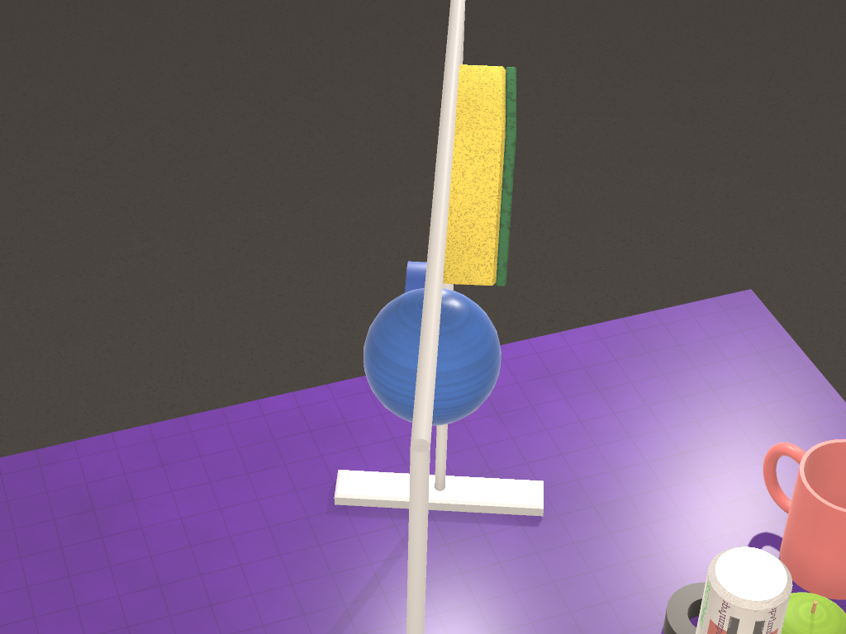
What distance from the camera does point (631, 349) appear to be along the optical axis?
139.8 centimetres

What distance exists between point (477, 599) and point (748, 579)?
0.232 m

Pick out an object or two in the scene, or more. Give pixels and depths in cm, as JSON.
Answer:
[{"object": "sponge", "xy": [482, 177], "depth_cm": 89.9}, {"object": "ball", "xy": [456, 356], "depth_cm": 75.3}]

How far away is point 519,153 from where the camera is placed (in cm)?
296.7

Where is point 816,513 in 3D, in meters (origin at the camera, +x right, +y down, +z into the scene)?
(0.278, 0.139, 1.145)

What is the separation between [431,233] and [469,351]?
0.060 meters

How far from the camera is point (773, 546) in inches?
48.13

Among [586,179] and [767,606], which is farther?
[586,179]

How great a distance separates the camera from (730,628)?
1.021m

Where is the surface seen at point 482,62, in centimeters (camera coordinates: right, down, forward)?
(11.9, -50.6, 321.6)

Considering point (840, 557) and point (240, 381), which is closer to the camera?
point (840, 557)

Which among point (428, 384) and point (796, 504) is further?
point (796, 504)

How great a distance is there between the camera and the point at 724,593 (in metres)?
1.012

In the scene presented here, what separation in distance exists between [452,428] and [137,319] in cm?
134.7

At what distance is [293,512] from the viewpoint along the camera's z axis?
124.0cm

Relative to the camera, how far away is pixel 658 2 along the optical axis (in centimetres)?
342.5

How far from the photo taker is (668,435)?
131.5 centimetres

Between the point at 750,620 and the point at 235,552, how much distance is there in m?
0.396
